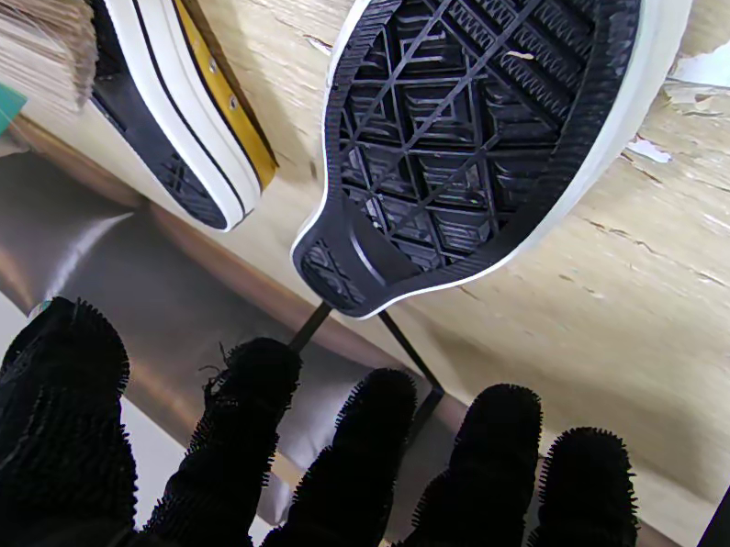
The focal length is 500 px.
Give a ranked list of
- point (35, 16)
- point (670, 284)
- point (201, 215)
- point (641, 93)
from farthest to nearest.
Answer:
1. point (201, 215)
2. point (670, 284)
3. point (35, 16)
4. point (641, 93)

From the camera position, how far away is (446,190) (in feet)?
0.538

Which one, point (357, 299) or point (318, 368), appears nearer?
point (357, 299)

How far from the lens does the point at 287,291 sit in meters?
0.594

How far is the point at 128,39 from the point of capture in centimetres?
22.0

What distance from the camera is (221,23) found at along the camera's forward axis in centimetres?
25.0

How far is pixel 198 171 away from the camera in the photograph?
278 mm

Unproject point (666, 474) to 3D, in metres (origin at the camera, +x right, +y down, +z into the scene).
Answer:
(0.204, 0.140, 0.382)

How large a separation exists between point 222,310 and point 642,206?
0.473 metres

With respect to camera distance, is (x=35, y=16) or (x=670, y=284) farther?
(x=670, y=284)

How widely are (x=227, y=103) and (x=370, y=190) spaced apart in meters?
0.135

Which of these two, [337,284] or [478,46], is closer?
[478,46]

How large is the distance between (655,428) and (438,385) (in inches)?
8.89

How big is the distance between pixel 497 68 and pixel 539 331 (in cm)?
22.4

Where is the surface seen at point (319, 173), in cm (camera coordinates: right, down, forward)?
(-3.0, -6.3, 32.1)

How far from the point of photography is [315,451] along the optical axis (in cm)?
52.1

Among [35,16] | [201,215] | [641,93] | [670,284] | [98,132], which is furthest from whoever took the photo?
[98,132]

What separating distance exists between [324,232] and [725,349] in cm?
17.7

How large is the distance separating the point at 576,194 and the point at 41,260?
0.666 meters

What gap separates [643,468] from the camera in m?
0.397

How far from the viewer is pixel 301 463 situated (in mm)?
517

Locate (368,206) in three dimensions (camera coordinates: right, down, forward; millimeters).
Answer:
(0, -25, 197)

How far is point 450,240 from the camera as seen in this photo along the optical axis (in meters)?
0.181
